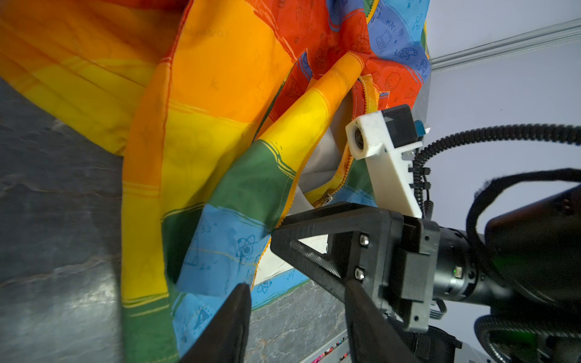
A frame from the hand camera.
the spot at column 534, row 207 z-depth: 12 centimeters
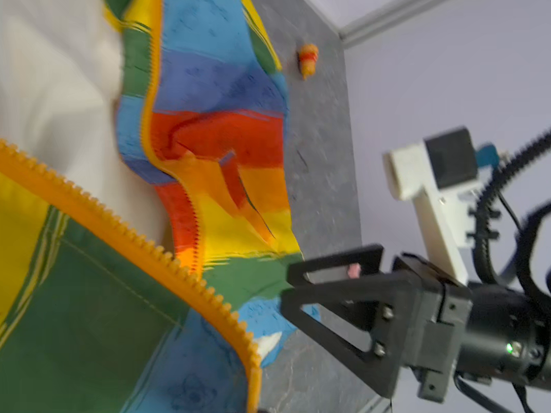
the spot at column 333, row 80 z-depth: 75 centimeters
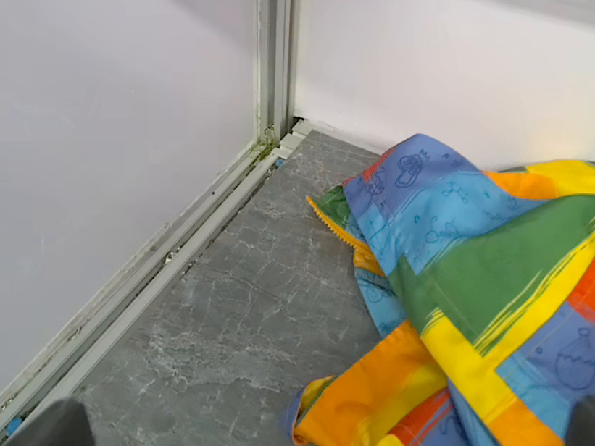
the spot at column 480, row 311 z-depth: 31 centimeters
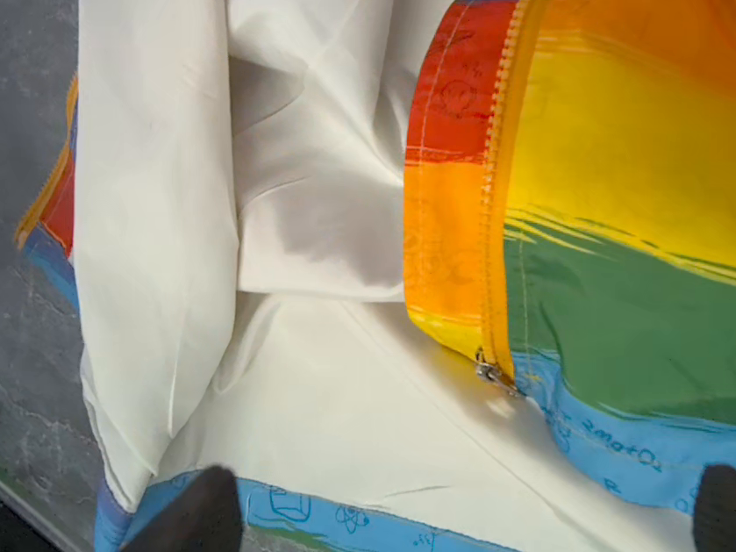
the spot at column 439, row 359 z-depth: 25 centimeters
